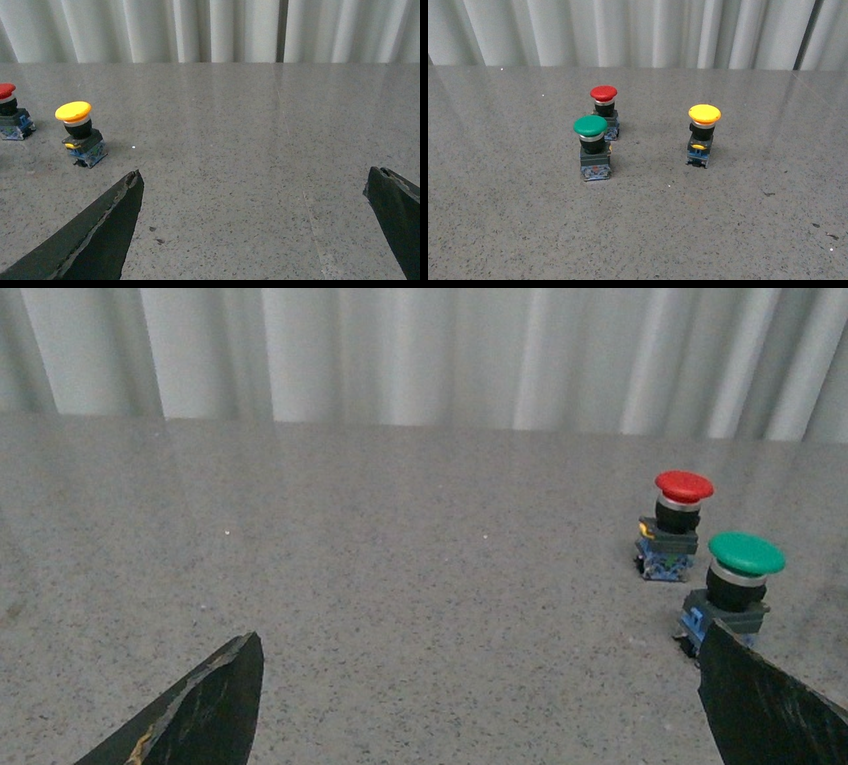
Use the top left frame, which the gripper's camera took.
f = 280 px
> Depth reading at the yellow button seen at (x=79, y=133)? Give it in cm. Tell me briefly.
I'd say 32.6 cm.
> Tell me the sideways distance I'd have to cover to line up with the yellow button seen at (x=79, y=133). Give it in cm. Tell me briefly.
It's 17.8 cm to the left.
